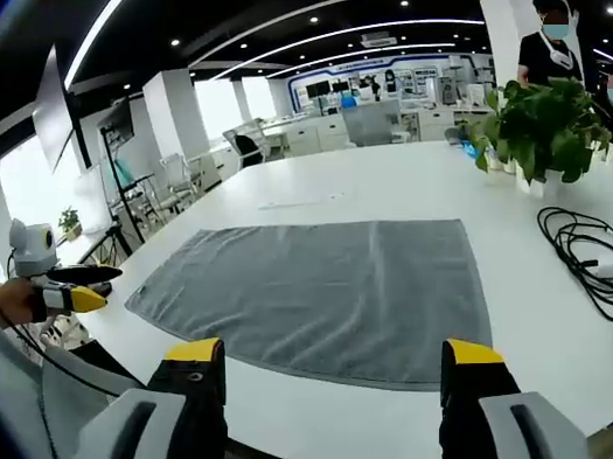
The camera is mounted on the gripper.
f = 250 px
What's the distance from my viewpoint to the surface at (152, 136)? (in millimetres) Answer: Roughly 4252 millimetres
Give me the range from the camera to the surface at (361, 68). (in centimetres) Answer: Roughly 565.3 centimetres
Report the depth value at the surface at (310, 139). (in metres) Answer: Roughly 2.981 metres
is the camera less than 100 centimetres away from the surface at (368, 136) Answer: No
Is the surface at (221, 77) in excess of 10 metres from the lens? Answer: No
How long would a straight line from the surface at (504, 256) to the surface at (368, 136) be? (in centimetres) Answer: Roughly 235.8 centimetres
